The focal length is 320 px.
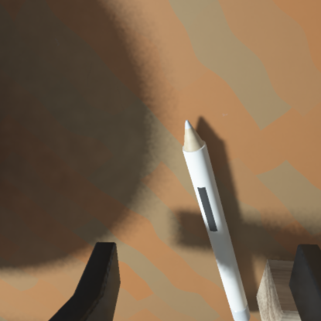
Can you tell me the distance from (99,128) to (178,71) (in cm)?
4.0

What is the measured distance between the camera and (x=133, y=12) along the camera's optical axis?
0.109 m

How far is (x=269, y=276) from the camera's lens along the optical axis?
0.530 ft

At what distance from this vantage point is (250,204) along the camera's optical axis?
150 mm

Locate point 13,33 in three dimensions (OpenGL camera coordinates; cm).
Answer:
(-5.2, 4.5, -11.6)

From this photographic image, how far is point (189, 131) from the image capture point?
0.124 meters

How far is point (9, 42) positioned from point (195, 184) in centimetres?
8.8

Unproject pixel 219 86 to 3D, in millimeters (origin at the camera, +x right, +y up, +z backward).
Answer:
(23, 28, -121)

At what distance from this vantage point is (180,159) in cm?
13.9

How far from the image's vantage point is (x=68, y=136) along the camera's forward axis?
137mm

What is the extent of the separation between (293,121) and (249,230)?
0.195 ft

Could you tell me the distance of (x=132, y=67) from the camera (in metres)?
0.119

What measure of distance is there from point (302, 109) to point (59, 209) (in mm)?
117

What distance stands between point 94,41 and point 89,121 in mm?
32

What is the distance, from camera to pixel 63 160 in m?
0.143

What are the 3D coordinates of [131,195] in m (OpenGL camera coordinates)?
(-0.013, -0.016, -0.151)

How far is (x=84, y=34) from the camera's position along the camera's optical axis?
0.114 m
